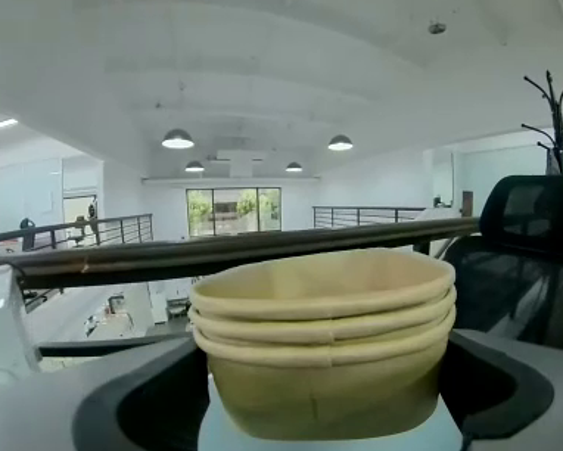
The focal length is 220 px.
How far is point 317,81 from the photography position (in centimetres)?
386.8

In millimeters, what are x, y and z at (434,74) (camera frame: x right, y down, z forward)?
(2643, -2811, 3000)

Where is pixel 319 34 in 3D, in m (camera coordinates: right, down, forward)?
(0.444, -2.823, 2.679)

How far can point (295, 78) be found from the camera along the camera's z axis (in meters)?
3.81

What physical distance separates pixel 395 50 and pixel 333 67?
109.9cm

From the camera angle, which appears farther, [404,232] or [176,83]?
[176,83]

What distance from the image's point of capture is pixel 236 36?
2741 millimetres

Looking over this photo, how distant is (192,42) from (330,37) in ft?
6.75

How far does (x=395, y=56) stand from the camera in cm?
289.8

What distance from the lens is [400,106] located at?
3.96m

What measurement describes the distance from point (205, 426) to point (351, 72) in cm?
472.1

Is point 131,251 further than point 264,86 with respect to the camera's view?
No

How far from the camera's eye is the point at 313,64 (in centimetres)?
336.6

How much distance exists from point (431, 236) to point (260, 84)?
174.30 inches

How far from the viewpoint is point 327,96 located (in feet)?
14.23

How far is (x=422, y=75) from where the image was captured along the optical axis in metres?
3.25

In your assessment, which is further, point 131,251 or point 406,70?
point 406,70
